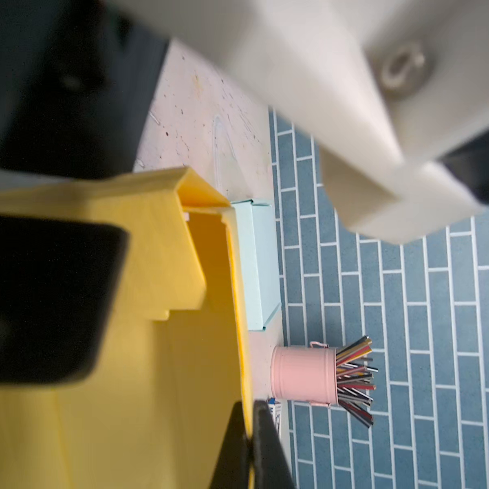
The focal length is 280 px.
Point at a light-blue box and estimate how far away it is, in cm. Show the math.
Pixel: (255, 214)
Edges: (252, 199), (267, 324)
Apparent size = √((267 - 252)² + (324 - 199)²) = 126 px
Real size ≈ 15.2 cm
Depth = focal length × real size / apparent size = 280 × 15.2 / 126 = 33.8 cm
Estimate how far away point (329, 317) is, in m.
0.626
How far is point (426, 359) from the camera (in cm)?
56.3
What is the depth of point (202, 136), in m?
0.315
